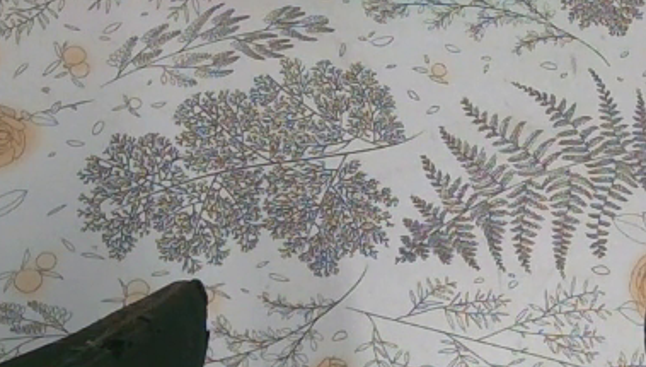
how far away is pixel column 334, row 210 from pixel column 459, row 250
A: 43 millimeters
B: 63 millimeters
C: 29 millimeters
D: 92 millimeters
B
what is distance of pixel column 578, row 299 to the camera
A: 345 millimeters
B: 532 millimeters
A
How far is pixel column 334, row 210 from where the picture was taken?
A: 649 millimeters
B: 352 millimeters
B
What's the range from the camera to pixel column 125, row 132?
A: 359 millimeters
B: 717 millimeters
A
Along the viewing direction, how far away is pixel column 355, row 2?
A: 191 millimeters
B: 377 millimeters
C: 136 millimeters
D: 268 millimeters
B
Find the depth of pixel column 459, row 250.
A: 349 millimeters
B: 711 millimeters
A
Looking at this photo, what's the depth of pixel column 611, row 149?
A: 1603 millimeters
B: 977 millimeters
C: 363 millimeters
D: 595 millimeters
C
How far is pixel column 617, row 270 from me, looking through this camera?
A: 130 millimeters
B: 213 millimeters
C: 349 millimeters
C
